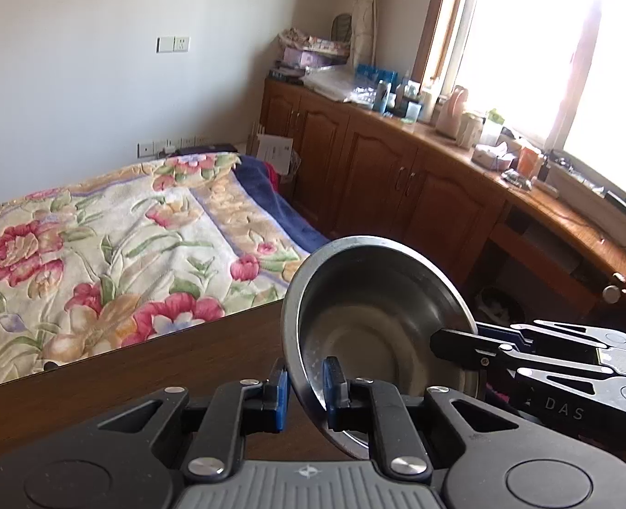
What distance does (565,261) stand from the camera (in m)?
0.90

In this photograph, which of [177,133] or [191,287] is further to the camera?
[177,133]

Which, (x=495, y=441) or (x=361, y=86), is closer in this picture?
(x=495, y=441)

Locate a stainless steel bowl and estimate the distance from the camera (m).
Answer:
(376,299), 0.212 m

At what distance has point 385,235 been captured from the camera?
1453 mm

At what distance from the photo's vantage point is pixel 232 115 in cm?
193.8

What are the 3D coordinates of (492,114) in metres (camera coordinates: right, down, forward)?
(0.745, -0.603, 1.211)

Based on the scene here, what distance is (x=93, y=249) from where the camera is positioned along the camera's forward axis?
741 millimetres

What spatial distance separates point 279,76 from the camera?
1.83 meters

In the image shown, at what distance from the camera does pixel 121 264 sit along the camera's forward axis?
2.358 feet

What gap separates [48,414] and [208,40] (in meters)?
1.94

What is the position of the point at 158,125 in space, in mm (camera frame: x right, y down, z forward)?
(-858, -742, 1700)

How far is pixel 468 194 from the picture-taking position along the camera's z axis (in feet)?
3.60

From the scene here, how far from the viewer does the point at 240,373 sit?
265 millimetres

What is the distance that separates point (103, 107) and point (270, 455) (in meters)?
1.87

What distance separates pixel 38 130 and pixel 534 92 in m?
2.39

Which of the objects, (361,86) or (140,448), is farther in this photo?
(361,86)

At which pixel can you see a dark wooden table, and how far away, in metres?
[123, 391], 0.224 metres

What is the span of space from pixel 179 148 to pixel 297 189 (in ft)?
2.45

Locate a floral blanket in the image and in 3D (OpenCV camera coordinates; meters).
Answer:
[100, 253], at (-0.525, -0.015, 0.733)
